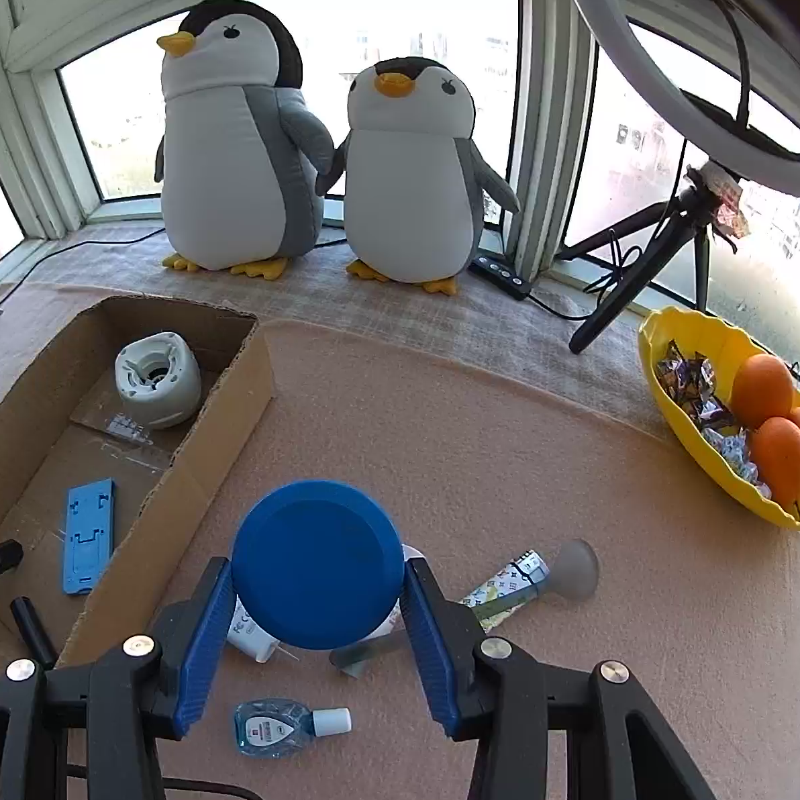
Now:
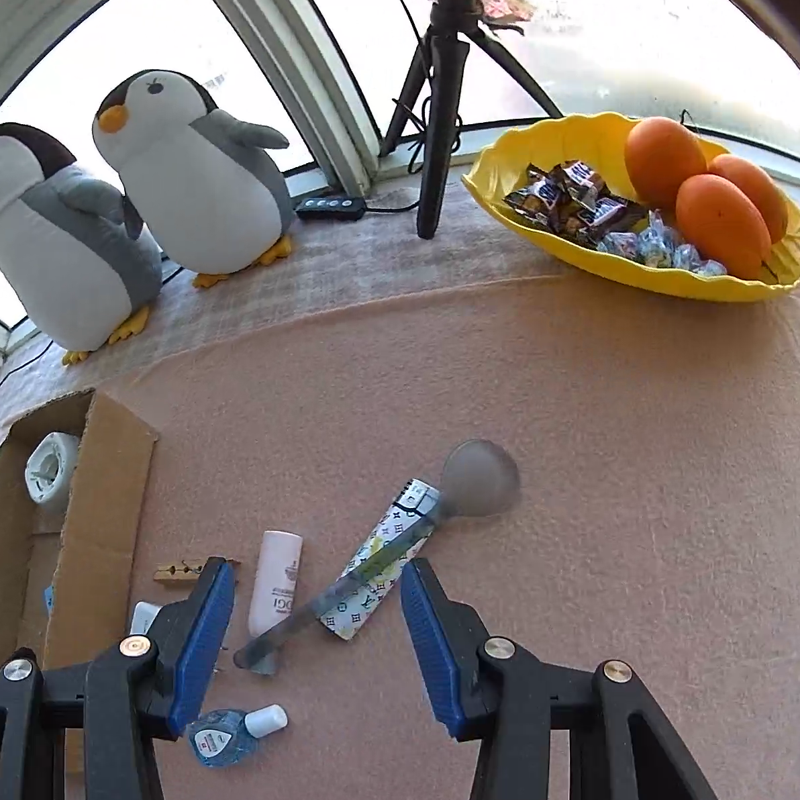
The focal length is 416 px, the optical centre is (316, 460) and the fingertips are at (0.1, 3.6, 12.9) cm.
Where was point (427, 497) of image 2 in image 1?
[539, 570]
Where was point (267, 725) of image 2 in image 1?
[336, 725]
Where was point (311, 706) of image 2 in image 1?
[379, 717]
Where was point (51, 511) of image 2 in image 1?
[122, 409]
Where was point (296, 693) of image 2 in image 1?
[368, 702]
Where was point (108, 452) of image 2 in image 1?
[242, 387]
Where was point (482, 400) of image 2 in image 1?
[588, 510]
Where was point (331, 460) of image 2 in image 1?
[460, 503]
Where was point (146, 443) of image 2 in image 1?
[267, 395]
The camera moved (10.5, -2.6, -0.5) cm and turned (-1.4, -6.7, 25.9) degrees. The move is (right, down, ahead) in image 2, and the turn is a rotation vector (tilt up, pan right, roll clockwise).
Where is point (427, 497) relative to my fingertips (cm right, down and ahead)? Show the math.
Match in image 1: (539, 570)
Lens distortion: too large to triangulate
Depth: about 18.7 cm
Right of the camera = (x - centre x) * depth / focal length = (427 - 316) * 18.7 / 416 = 5.0 cm
Down from the camera = (y - centre y) * depth / focal length = (497 - 460) * 18.7 / 416 = 1.7 cm
Offset = (right, down, depth) - fingertips = (5.0, 1.7, 18.7) - (0.1, 3.6, 12.9) = (4.9, -1.9, 5.8) cm
If I closed now, would that point be between the fingertips? no
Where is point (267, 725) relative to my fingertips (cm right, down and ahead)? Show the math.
Match in image 1: (336, 725)
Lens distortion: too large to triangulate
Depth: about 16.9 cm
Right of the camera: about -2.4 cm
Down from the camera: about 12.7 cm
Offset = (right, down, depth) - fingertips = (-2.4, 12.7, 16.9) - (0.1, 3.6, 12.9) = (-2.5, 9.1, 4.0) cm
If I closed now, would that point be between the fingertips? no
